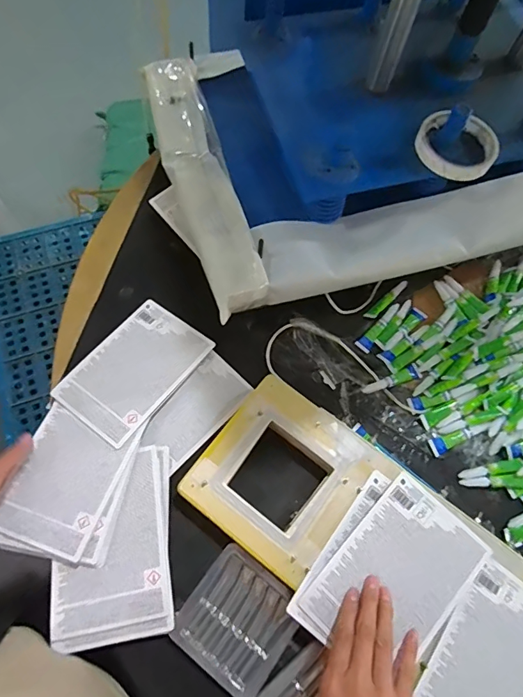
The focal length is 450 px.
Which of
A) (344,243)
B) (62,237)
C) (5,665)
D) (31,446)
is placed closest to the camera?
(5,665)

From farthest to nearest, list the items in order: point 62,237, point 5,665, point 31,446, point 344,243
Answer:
point 62,237, point 344,243, point 31,446, point 5,665

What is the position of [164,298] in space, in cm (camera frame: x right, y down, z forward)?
(-12.9, -6.6, 59.5)

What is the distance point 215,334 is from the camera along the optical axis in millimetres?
570

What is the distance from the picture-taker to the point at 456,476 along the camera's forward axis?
0.53 m

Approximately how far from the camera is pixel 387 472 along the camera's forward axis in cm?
48.7

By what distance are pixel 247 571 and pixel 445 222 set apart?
467 millimetres

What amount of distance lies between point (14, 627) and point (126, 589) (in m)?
0.11

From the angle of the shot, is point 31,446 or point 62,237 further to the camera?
point 62,237

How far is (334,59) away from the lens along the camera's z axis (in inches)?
22.34

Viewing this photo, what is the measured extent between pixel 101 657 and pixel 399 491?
33.8cm

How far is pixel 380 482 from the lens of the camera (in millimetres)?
483

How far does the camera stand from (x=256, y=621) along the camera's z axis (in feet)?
1.49

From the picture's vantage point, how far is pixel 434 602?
43.4cm

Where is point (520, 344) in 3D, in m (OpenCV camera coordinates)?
(0.326, -0.005, 0.564)

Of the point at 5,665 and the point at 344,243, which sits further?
the point at 344,243

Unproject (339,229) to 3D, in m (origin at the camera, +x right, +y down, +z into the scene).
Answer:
(0.095, -0.145, 0.544)

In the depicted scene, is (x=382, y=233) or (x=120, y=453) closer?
(x=120, y=453)

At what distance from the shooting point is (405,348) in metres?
0.58

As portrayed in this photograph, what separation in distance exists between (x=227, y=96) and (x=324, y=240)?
26.6 centimetres

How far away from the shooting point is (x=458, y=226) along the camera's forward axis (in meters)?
0.55

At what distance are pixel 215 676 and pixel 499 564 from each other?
30.6 cm

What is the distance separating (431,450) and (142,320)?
1.287ft
